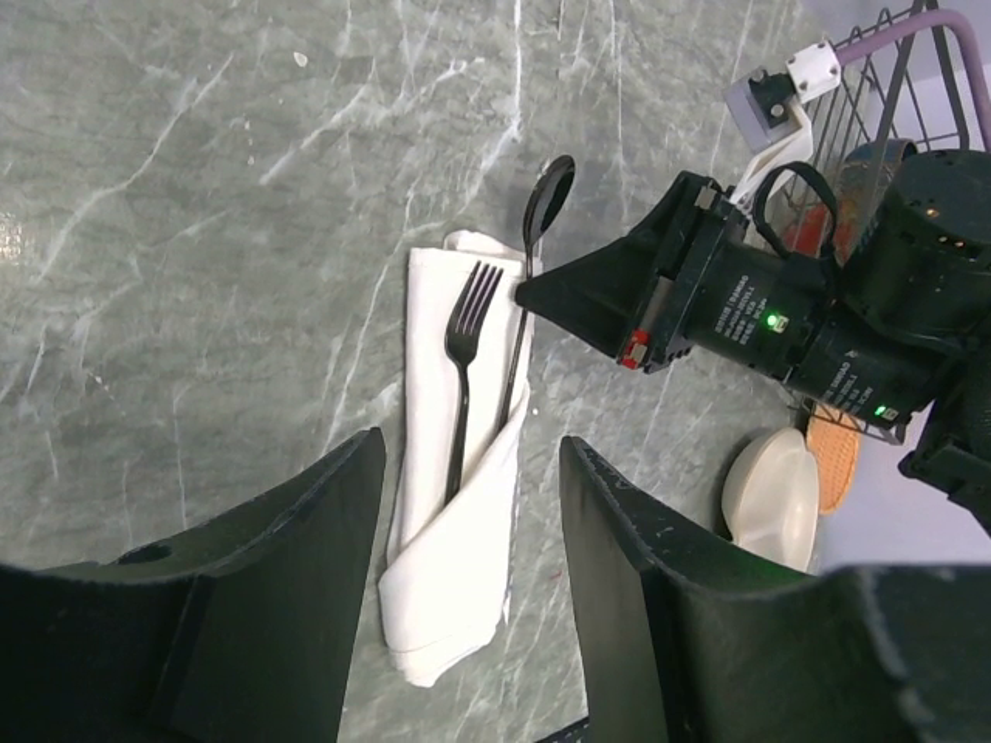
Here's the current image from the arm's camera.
From the fingertips, the distance to the napkin at <445, 581> comes to 230 mm.
Seen from the camera, the fork at <469, 310> lies at a depth of 362 mm.
From the fingertips, the distance to the spoon at <552, 189> comes to 247 mm.
